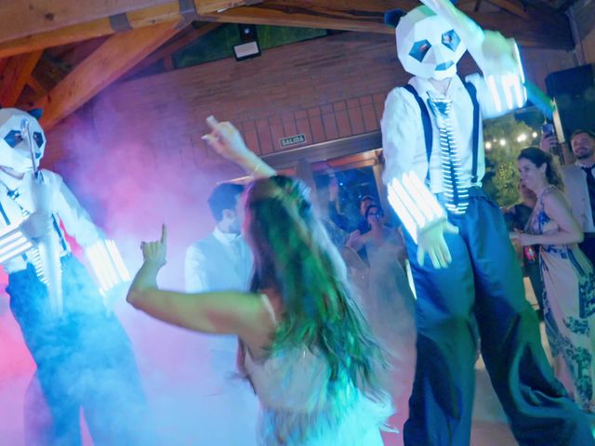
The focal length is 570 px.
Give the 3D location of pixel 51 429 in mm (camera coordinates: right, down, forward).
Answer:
(-943, 793, 2188)

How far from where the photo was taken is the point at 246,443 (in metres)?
2.56

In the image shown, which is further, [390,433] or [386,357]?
[390,433]

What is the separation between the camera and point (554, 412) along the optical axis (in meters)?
1.71

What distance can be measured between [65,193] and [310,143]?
2.24 metres

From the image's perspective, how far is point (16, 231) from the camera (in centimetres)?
207

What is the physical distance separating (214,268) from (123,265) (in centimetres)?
51

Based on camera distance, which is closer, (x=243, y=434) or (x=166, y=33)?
(x=243, y=434)

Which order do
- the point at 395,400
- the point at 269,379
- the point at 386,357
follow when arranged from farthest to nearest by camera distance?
the point at 395,400 → the point at 386,357 → the point at 269,379

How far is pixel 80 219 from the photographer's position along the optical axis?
2.45 meters

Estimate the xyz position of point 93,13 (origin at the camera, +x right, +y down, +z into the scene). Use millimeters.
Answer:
(-937, -962, 2619)

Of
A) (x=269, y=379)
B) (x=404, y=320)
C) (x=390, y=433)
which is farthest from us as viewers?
(x=404, y=320)

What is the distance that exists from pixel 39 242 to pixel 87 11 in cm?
114

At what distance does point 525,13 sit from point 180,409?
3.65 m

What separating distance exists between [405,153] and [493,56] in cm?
40

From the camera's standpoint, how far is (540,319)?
4336 mm

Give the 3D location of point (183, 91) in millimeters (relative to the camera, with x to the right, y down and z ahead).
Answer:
(-876, -1012, 4391)

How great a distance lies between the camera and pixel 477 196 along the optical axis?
187 centimetres

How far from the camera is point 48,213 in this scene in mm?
2160

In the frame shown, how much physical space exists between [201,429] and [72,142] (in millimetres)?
2452

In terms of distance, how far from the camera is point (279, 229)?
145 cm

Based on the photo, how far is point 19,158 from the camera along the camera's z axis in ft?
7.11

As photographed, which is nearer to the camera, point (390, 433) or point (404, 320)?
point (390, 433)
